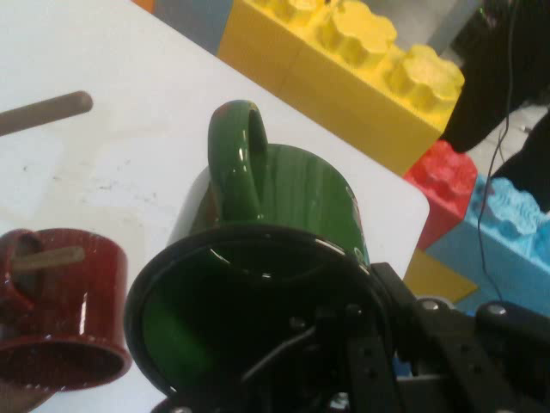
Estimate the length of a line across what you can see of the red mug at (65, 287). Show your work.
Physical size ≈ 12.3 cm
Edges: (65, 229), (65, 390)
Size in the image = 390 − 229 = 161 px
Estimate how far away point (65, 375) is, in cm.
39.6
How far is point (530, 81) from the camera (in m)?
1.027
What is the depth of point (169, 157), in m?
0.587
